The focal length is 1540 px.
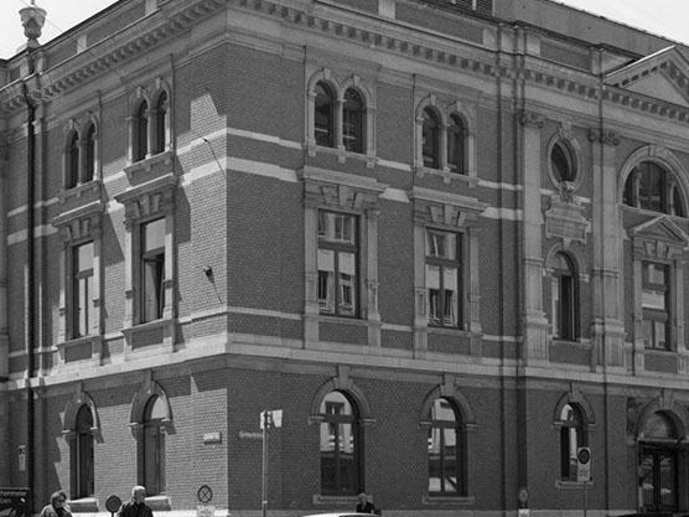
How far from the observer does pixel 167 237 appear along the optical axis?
3604cm

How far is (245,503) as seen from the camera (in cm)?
3346

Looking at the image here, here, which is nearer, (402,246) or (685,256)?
(402,246)

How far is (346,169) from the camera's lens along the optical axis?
36513mm

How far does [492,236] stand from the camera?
130 ft

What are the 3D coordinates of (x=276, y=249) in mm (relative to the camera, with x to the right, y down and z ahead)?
(-1518, -195, 34736)

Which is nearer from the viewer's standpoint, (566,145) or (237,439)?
(237,439)

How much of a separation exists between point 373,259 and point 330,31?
216 inches

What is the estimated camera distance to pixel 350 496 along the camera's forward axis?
35.7 metres

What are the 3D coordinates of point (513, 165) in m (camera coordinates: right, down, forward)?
(4.39, -2.41, 40.03)

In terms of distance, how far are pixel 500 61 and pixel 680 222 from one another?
8.19 meters

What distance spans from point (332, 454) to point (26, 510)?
22.9 feet

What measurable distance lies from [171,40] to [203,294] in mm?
6217

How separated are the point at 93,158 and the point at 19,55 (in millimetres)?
5134

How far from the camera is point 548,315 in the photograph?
4053 cm

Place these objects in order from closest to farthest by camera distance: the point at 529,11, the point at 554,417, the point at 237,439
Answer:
the point at 237,439, the point at 554,417, the point at 529,11

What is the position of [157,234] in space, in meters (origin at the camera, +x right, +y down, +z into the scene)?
(-4.44, -0.56, 36.83)

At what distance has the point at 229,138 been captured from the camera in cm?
3425

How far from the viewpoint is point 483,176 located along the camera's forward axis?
39476 millimetres

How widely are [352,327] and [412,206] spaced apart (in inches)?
141

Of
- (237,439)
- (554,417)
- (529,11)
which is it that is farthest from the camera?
(529,11)

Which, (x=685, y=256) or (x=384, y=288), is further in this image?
(x=685, y=256)

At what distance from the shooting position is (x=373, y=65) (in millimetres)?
37229
